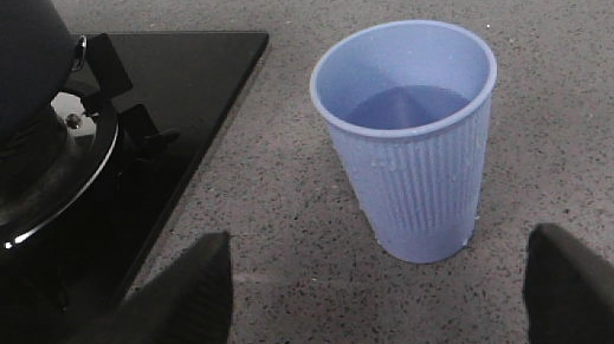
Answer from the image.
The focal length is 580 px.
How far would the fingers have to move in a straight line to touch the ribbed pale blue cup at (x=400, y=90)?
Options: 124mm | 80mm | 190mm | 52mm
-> 190mm
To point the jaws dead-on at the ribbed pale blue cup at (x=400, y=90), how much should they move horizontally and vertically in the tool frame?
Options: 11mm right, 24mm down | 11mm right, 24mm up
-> 11mm right, 24mm down
